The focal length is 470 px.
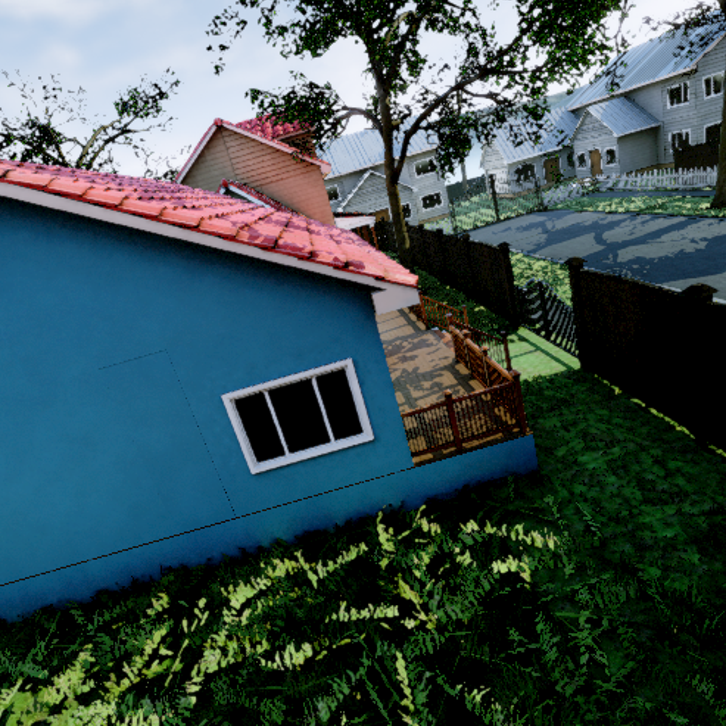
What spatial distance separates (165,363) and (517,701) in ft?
19.5

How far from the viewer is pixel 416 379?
10.8 meters

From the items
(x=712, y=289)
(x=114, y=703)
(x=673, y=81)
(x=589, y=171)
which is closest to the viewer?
(x=114, y=703)

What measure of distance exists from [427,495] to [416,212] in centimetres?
3591

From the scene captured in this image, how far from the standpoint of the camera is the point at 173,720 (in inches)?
214

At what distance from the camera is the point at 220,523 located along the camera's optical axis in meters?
7.67

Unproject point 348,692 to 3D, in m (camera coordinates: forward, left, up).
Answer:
(5.39, 0.18, -3.68)

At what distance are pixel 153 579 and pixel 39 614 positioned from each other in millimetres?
1909

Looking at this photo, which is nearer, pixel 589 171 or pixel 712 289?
pixel 712 289

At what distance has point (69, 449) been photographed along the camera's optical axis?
6.93m

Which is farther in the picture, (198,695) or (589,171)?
(589,171)

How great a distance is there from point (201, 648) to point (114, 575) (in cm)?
216

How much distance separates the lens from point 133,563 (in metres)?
7.72

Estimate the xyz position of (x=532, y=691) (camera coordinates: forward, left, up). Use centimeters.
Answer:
(497, -170, -332)

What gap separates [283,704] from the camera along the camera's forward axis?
18.4 feet

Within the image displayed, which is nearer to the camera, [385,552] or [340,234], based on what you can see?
[385,552]

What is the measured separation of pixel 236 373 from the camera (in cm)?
686

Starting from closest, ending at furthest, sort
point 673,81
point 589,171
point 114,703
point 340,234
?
1. point 114,703
2. point 340,234
3. point 673,81
4. point 589,171

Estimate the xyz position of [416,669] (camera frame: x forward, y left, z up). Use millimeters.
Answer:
(5368, -573, -3382)

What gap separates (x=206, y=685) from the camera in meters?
6.20

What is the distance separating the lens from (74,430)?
22.5ft

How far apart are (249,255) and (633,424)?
7326 mm

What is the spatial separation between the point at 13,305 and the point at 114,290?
135 cm
